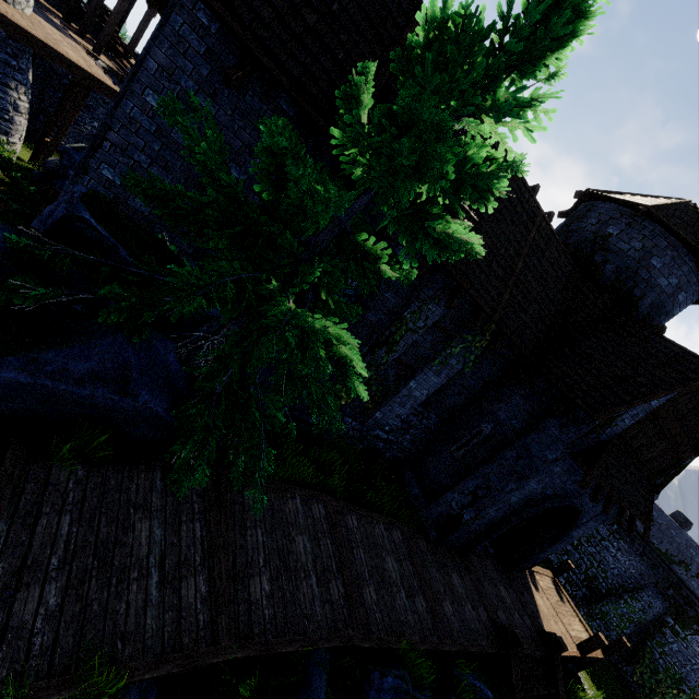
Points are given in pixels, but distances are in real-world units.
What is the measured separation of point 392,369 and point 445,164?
740 cm

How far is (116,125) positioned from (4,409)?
481cm

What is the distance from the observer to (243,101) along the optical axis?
6.12 m

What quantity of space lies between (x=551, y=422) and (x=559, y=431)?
366 mm

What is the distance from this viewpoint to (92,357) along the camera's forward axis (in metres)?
4.11

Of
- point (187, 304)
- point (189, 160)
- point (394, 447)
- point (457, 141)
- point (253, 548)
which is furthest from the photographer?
point (394, 447)

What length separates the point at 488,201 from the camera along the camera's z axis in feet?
15.8

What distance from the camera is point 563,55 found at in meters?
3.90

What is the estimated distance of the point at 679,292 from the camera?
38.8 feet

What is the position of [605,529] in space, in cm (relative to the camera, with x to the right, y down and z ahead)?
(2227, 1562, 3039)

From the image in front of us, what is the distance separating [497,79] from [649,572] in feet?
124

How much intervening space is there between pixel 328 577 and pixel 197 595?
2.77 metres

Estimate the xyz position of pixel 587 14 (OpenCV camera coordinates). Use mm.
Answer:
(2873, -4048, 4227)

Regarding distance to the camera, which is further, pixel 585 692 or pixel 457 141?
pixel 585 692

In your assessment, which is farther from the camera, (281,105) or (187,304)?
(281,105)

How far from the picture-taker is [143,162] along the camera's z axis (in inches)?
247

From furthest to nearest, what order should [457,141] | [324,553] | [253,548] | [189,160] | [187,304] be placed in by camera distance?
[324,553]
[253,548]
[189,160]
[457,141]
[187,304]

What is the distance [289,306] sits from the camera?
3.99 metres

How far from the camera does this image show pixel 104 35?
1861cm

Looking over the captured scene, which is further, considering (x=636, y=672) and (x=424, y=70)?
(x=636, y=672)

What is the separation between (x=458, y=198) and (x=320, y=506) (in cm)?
703

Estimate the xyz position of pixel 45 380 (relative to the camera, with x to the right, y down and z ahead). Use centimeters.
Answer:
(-342, 35, 393)

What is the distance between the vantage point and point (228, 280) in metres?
3.70
